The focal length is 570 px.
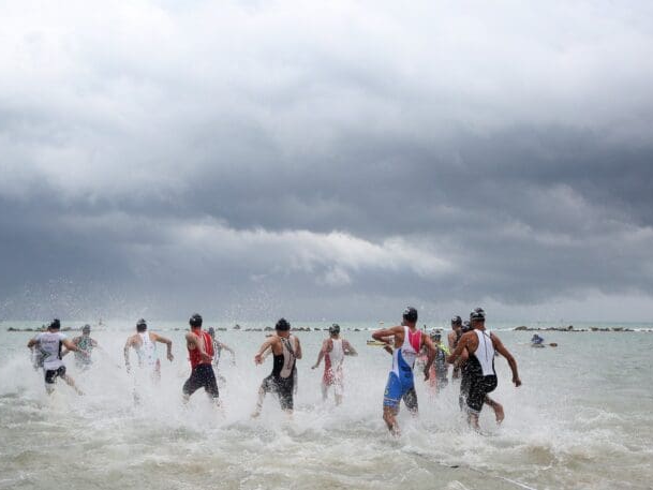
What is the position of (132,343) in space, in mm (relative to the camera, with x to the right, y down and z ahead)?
(-4979, 2538, 14470)

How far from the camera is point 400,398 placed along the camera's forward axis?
10296 millimetres

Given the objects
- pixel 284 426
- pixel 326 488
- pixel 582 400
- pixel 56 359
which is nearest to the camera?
pixel 326 488

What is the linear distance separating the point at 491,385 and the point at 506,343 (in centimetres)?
6305

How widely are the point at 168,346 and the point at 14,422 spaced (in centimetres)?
368

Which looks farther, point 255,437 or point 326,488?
point 255,437

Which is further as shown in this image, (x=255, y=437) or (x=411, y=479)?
(x=255, y=437)

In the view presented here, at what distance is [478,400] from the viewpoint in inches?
416

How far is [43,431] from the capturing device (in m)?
11.2

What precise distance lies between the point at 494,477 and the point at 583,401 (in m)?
11.1

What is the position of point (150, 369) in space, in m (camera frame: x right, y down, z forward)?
(-4.57, 3.24, 14.69)

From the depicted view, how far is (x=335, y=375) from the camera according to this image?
15074mm

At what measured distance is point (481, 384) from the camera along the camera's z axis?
10472mm

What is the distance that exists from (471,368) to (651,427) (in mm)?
5429

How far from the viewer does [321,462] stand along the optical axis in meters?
8.75

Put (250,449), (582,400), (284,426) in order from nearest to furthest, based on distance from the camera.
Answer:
(250,449), (284,426), (582,400)

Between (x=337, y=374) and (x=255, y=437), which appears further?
(x=337, y=374)

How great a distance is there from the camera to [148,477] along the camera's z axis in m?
7.87

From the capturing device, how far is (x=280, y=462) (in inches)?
345

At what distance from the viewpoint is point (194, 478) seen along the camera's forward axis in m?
7.83

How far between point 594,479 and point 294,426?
5.52m

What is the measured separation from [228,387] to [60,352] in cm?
494

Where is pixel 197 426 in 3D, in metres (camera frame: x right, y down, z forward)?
(-2.67, 3.75, 11.74)
